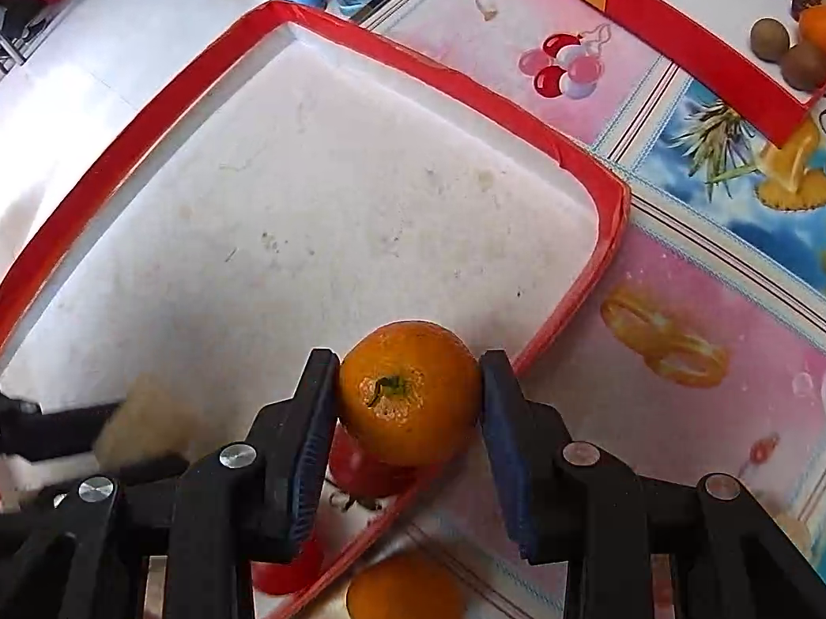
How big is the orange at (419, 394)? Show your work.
Real span ≈ 3.1 cm
Edges: (340, 394), (478, 394)
Span in pixels = 478 − 340 = 138 px
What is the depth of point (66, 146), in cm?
167.4
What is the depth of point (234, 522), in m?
0.062
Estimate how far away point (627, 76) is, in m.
0.207
